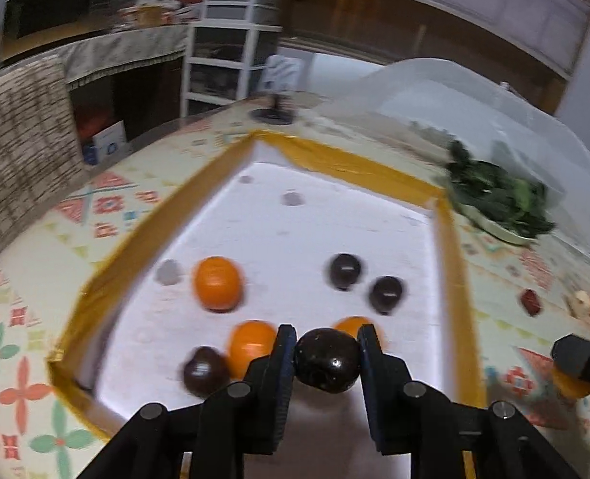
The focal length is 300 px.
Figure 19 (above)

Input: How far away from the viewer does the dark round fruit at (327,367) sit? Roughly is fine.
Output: 10 centimetres
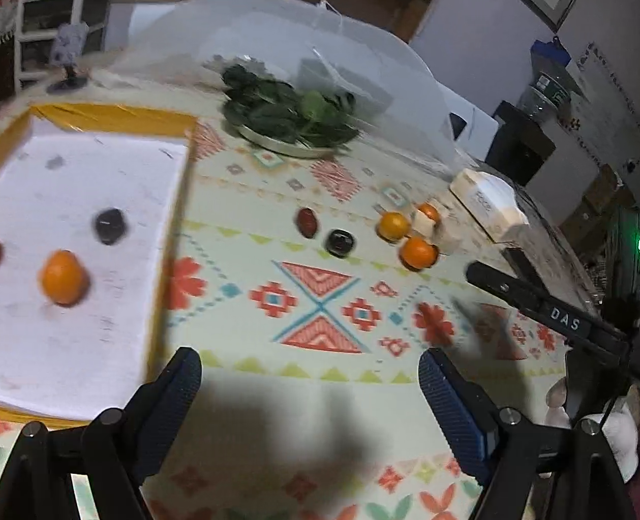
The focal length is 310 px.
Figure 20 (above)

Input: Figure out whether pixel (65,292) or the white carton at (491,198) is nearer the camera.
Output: pixel (65,292)
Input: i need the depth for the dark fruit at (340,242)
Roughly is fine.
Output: 29 centimetres
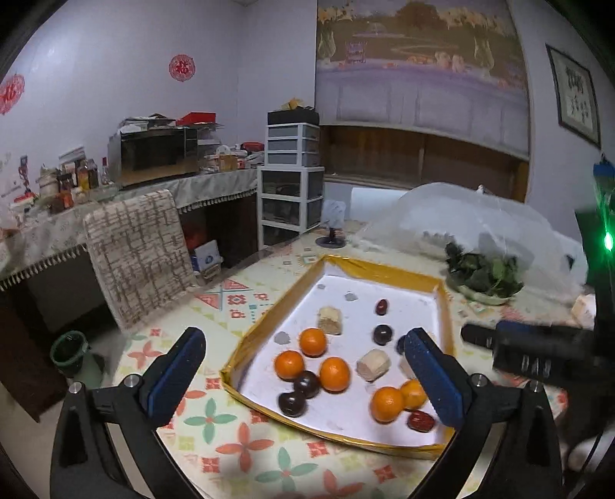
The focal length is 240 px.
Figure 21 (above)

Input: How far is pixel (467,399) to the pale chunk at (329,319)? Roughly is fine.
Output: 25 centimetres
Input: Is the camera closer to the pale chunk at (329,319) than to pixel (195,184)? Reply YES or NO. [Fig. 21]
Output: YES
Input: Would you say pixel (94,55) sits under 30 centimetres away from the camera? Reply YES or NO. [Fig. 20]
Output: NO
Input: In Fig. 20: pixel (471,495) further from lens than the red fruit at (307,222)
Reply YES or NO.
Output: NO
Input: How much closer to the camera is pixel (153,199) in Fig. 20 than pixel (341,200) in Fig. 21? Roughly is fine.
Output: 144 centimetres
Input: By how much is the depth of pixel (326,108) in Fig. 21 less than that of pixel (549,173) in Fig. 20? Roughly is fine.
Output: 38 centimetres
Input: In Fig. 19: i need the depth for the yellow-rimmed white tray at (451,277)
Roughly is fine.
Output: 22 centimetres
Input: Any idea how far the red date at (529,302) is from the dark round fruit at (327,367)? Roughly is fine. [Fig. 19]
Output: 27 centimetres
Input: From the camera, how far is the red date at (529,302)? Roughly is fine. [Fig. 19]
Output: 24 centimetres
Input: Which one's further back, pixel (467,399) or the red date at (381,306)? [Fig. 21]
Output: the red date at (381,306)
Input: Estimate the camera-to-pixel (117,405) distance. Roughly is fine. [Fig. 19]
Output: 13 centimetres
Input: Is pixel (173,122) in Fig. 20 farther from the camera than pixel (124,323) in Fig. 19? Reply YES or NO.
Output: YES
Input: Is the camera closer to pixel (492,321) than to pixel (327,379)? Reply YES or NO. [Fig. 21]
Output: NO
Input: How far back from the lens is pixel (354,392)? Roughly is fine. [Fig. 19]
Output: 16 centimetres
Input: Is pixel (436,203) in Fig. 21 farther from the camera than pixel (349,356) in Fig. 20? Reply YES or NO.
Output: YES
